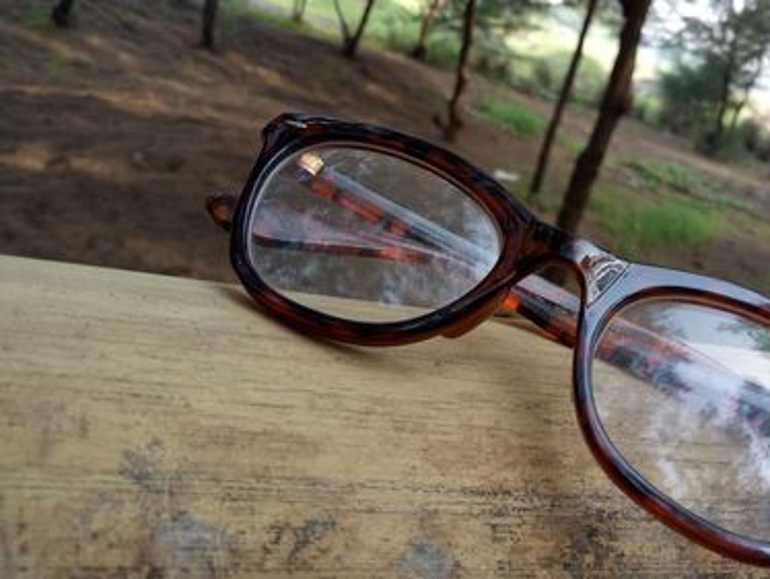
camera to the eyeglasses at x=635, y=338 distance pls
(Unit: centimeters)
approx. 25.2 centimeters
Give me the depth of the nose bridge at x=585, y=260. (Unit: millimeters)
approx. 253 millimeters
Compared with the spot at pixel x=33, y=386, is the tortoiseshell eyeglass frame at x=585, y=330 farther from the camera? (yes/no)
yes
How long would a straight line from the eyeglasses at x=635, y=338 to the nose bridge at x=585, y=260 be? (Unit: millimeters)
approx. 17 millimeters
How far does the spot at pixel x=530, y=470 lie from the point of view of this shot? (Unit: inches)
approx. 8.6 inches
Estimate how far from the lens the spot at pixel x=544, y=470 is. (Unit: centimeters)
approx. 22.1 centimeters
